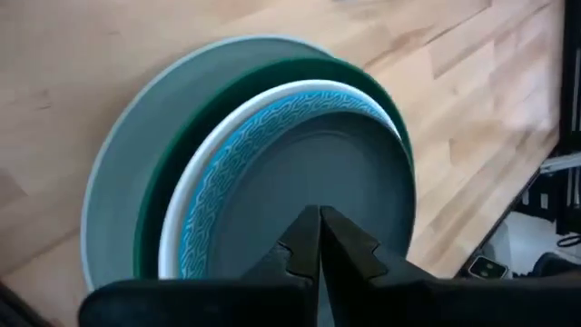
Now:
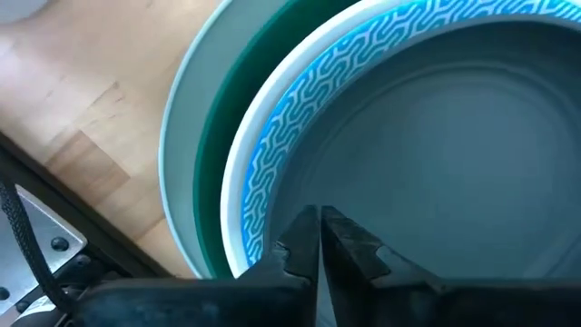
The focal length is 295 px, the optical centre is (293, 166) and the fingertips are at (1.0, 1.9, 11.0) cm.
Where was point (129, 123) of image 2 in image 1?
[48, 133]
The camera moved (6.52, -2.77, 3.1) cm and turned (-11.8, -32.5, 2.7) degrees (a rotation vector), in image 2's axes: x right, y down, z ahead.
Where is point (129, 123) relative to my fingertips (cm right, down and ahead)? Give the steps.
In image 1: (48, 133)
Lens distortion: small
With the camera's turn undone = (48, 133) rotated by (11.8, 32.5, -2.7) degrees = (250, 89)
Disparity in x = 250 - 129 = 121 px
Pixels from centre = 250 - 293 = -43 px
Depth = (focal length * move right - pixels from centre * move ahead) / disparity = (295 * 6.52 - (-43) * 3.1) / 121 = (1923.4 - (-133.3)) / 121 = 2056.7 / 121 = 17.0 cm
Right of the camera = (x - centre x) * depth / focal length = (129 - 293) * 17.0 / 295 = -9.5 cm
Down from the camera = (y - centre y) * depth / focal length = (123 - 166) * 17.0 / 295 = -2.5 cm
From the fingertips = (right, down, depth) - fingertips = (-9.5, -2.5, 17.0) - (1.0, 1.9, 11.0) = (-10.5, -4.4, 6.0) cm
Would closing now pinch that exact spot? no
